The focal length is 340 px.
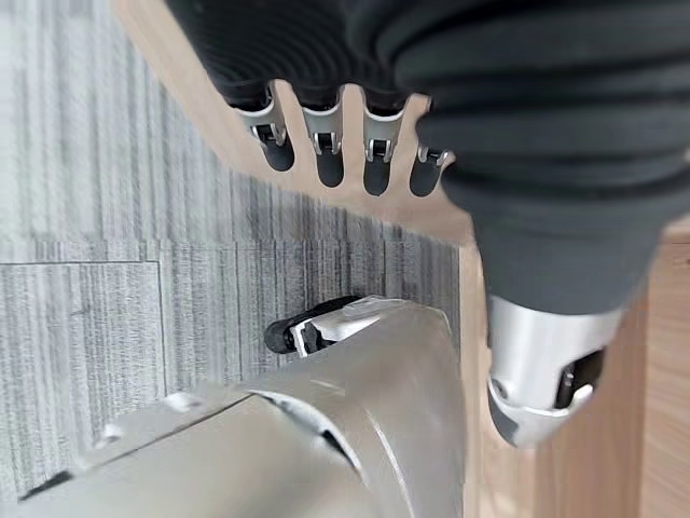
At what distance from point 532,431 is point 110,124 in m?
0.661

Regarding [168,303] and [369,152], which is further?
[168,303]

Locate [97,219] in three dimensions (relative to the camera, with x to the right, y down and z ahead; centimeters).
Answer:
(-39.2, -8.8, 52.2)

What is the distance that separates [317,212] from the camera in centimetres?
58.6

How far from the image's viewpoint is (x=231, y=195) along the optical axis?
1.833 ft

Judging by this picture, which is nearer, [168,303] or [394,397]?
[394,397]

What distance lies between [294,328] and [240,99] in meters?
0.441

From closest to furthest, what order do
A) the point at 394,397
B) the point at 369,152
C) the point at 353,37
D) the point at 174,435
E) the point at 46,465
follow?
the point at 353,37
the point at 174,435
the point at 394,397
the point at 369,152
the point at 46,465

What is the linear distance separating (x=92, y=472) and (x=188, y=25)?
0.094 meters

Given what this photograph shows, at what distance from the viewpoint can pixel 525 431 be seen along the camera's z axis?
7.7 cm

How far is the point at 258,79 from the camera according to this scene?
3.35 inches

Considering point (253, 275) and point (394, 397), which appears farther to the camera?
point (253, 275)

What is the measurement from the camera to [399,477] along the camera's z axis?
9.8 centimetres

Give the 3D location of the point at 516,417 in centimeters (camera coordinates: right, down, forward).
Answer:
(3.6, 3.1, 7.5)

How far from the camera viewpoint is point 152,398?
54.7 cm

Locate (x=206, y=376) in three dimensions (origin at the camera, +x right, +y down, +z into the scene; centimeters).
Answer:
(-24.3, 16.4, 56.3)

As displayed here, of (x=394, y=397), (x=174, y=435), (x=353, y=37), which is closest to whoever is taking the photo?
(x=353, y=37)

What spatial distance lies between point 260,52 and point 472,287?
0.575 m

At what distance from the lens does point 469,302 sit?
60.6cm

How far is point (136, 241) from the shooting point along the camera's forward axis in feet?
1.754

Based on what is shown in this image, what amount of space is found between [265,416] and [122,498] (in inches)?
1.29

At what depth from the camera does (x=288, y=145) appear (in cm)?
16.3

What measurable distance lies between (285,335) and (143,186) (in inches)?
12.62
